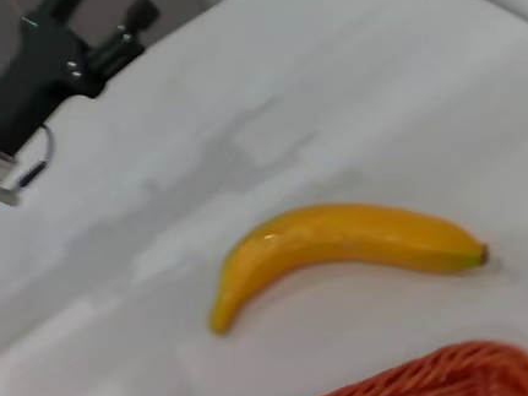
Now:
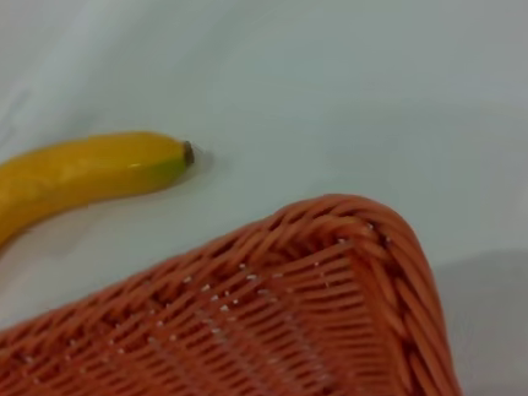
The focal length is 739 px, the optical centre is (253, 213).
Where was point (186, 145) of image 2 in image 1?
[485, 247]
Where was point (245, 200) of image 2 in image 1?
[524, 314]
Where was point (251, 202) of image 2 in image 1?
out of view
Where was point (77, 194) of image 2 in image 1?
[371, 253]
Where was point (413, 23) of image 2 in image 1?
out of view
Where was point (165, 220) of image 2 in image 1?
[441, 303]
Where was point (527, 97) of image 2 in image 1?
out of view
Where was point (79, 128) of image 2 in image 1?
[376, 193]
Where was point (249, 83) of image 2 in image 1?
out of view
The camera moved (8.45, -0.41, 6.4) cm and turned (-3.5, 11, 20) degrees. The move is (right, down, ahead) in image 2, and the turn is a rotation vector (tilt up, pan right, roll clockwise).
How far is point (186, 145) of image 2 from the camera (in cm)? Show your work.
Match in image 1: (485, 247)
Lens distortion: small
Without the rotation = (485, 247) rotated by (3.5, -11, -20) degrees = (329, 148)
Shift in x = 329 - 186 = 143 px
Pixels from centre = 329 - 253 = 76 px
Depth = (focal length · move right - pixels from centre · move ahead) / shift = (739 · 8.45 - 76 · 6.4) / 143 = (6244.55 - 486.4) / 143 = 5758.15 / 143 = 40.3 cm
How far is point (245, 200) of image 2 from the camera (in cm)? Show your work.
Match in image 1: (524, 314)
Lens distortion: small
Without the rotation = (524, 314) rotated by (3.5, -11, -20) degrees = (383, 196)
Shift in x = 383 - 245 = 138 px
Pixels from centre = 383 - 253 = 130 px
Depth = (focal length · move right - pixels from centre · move ahead) / shift = (739 · 8.45 - 130 · 6.4) / 138 = (6244.55 - 832) / 138 = 5412.55 / 138 = 39.2 cm
